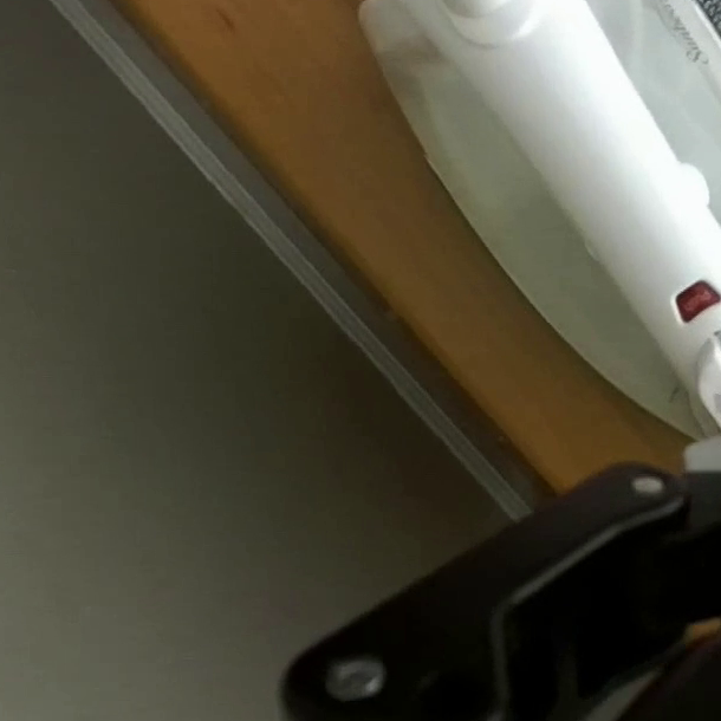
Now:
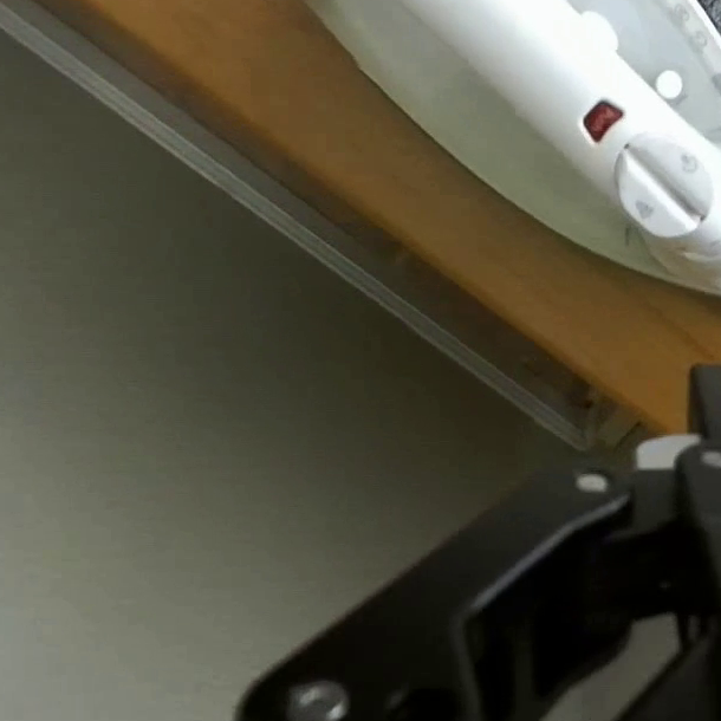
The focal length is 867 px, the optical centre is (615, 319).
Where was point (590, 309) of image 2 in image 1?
[608, 457]
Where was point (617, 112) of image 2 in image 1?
[715, 296]
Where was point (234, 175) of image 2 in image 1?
[250, 204]
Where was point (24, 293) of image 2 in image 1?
[4, 292]
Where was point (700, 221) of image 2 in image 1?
out of view
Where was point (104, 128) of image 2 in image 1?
[132, 132]
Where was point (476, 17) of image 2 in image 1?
[588, 165]
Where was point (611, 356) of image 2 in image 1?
hidden
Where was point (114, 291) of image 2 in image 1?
[98, 305]
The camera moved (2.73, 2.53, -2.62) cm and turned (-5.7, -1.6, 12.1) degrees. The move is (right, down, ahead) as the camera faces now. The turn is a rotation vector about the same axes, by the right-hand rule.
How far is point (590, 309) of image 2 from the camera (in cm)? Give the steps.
Same point in image 1: (608, 457)
Lens distortion: small
With the camera's turn undone = (608, 457) rotated by (5.7, 1.6, -12.1) degrees = (652, 366)
Parallax in x = 652 - 590 = 62 px
Pixels from centre = 652 - 615 = 37 px
Depth = (focal length * move right - pixels from centre * move ahead) / parallax = (867 * 2.73 - 37 * (-2.62)) / 62 = (2366.91 - (-96.94)) / 62 = 2463.85 / 62 = 39.7 cm
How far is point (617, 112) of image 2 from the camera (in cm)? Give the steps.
Same point in image 1: (715, 296)
Lens distortion: small
With the camera's turn undone = (715, 296) rotated by (5.7, 1.6, -12.1) degrees = (724, 186)
Parallax in x = 724 - 617 = 107 px
Pixels from centre = 724 - 615 = 109 px
Depth = (focal length * move right - pixels from centre * move ahead) / parallax = (867 * 2.73 - 109 * (-2.62)) / 107 = (2366.91 - (-285.58)) / 107 = 2652.49 / 107 = 24.8 cm
